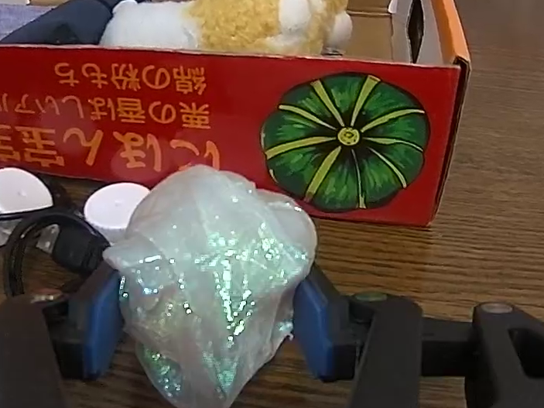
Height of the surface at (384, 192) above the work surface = 18 millimetres.
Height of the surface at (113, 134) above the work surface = 35 millimetres.
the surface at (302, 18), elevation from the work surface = 65 millimetres.
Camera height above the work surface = 153 millimetres.
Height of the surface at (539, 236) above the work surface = 0 millimetres.
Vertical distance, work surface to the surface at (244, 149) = 33 millimetres.
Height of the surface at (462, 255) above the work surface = 0 millimetres.
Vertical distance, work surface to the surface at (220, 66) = 68 millimetres.
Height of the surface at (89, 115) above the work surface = 44 millimetres.
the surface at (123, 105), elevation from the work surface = 49 millimetres.
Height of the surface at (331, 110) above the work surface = 53 millimetres.
